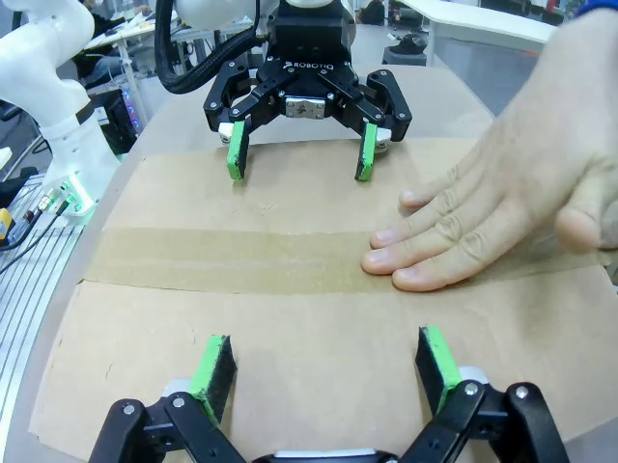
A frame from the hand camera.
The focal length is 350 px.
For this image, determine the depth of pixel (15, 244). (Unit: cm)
That's 58 centimeters.
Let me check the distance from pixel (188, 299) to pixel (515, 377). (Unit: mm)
About 231 millimeters.
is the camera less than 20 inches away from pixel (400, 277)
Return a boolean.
True
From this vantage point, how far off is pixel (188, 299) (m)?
0.26 meters from the camera.
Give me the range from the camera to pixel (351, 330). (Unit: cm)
It's 19 centimeters away.
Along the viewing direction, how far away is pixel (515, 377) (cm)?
The camera is 16 centimeters from pixel (515, 377).
